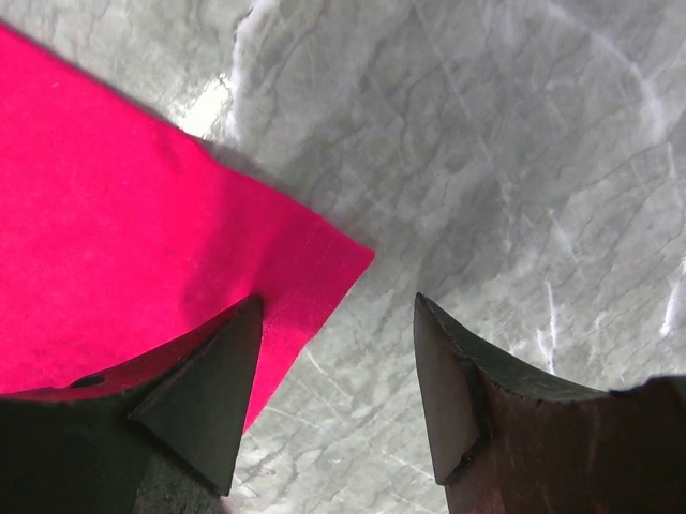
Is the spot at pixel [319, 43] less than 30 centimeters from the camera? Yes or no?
Yes
